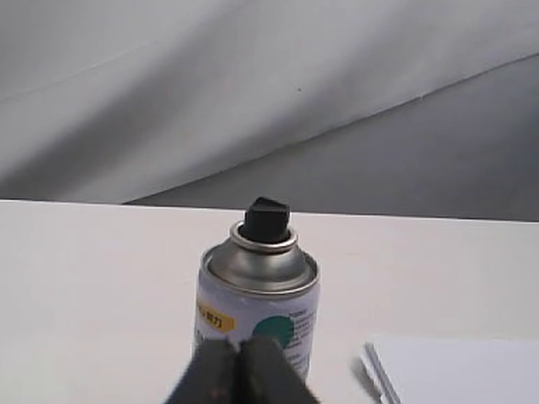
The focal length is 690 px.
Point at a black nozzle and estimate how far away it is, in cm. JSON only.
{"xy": [266, 224], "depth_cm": 31.8}
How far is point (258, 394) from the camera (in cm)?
9.5
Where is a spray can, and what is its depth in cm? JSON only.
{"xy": [256, 287], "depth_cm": 31.1}
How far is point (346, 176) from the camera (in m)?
1.005
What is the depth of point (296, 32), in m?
0.889
